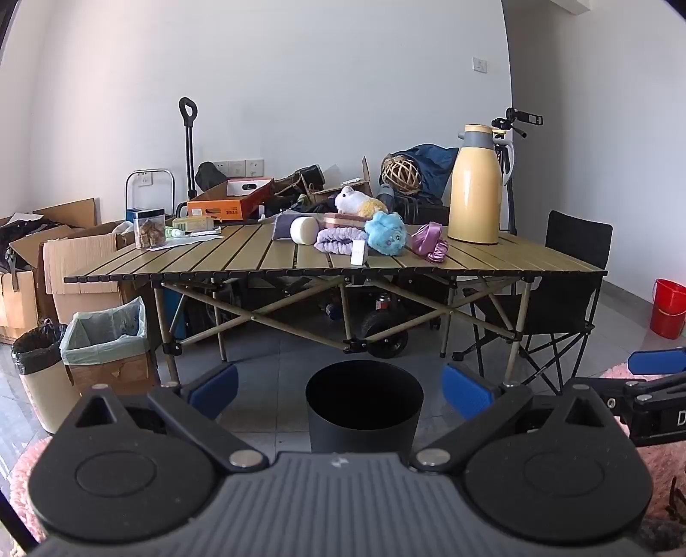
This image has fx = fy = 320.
Is the camera more than 110cm away from point [520, 244]? (Y/N)

N

how far away is point [582, 247] from point [220, 214]

about 119.9cm

How far is point [396, 107] from me, looking through this camera?

about 143.5cm

Which is nearer to the camera, would you say: point [215, 138] or point [220, 214]?

point [220, 214]

Quick sanity check: point [365, 121] more than 200cm out from the camera? (Y/N)

N

Note to self: check how much farther point [582, 247] is from the camera than point [379, 248].

about 20.8cm

